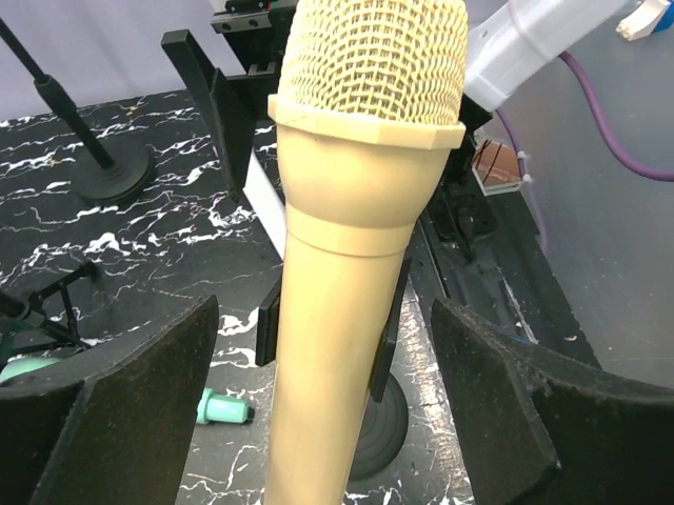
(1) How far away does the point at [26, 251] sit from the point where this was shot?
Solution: roughly 49.8 cm
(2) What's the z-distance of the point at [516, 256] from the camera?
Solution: roughly 46.2 cm
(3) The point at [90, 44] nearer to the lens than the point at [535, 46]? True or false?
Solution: false
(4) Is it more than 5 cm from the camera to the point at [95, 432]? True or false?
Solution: true
